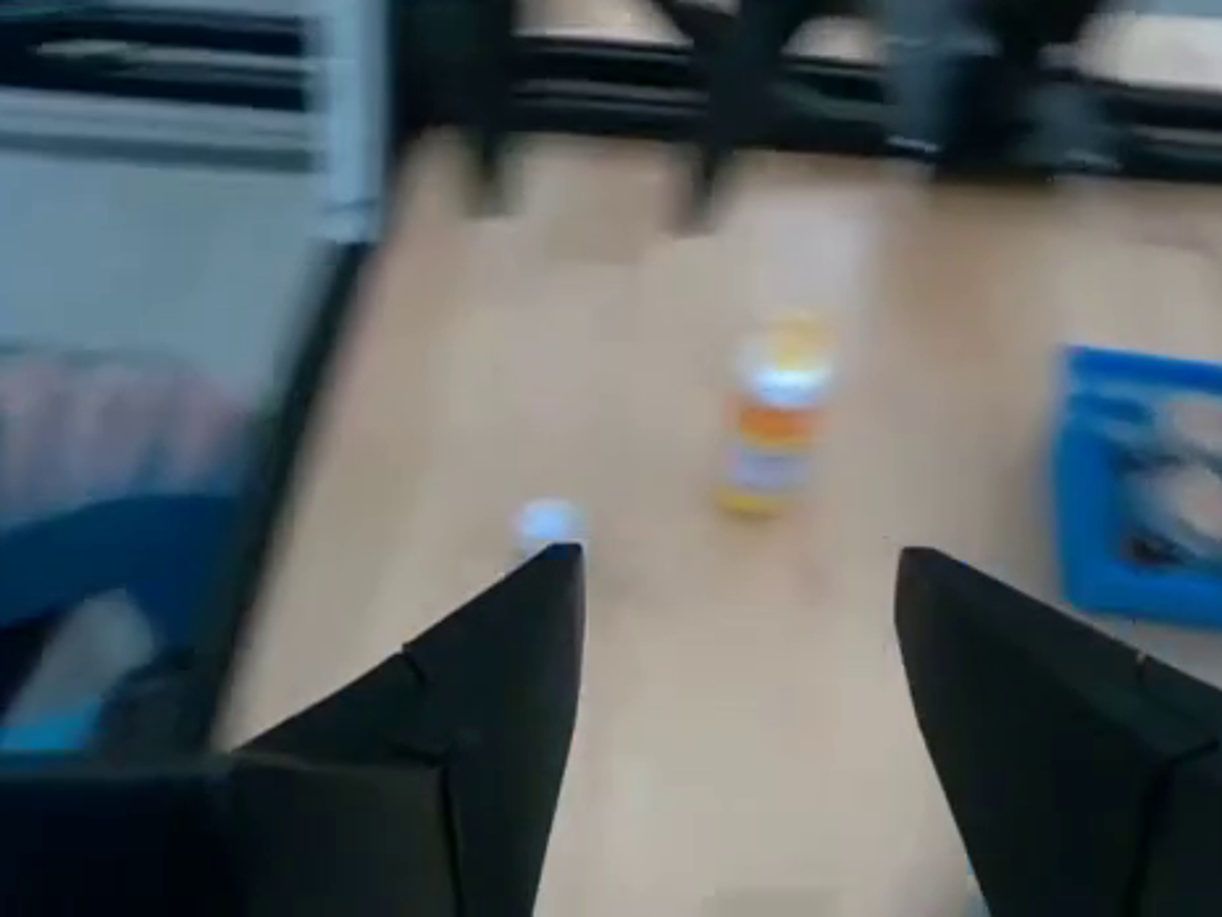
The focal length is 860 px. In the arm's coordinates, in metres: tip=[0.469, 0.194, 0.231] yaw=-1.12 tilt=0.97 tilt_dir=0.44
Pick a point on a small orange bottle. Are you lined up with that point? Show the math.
Small orange bottle: at (771, 419)
Going straight down, the gripper lands at: (678, 874)
Gap right in the picture ≈ 0.033 m
Gap up in the picture ≈ 0.146 m
Picture right, in the arm's axes = (cos(yaw), sin(yaw)) = (cos(-1.12), sin(-1.12)) = (0.436, -0.900)
Picture up, in the arm's axes = (-sin(yaw), cos(yaw)) = (0.900, 0.436)
Move = gap right × picture right + gap up × picture up = 0.033 × (0.436, -0.900) + 0.146 × (0.900, 0.436) = (0.146, 0.034) m
New position = tip + move = (0.469, 0.194) + (0.146, 0.034) = (0.615, 0.228) m
Distance to move = √(0.146² + 0.034²) = 0.150 m
Lined up (within 0.02 m)? 0.150 ≥ 0.02, so no
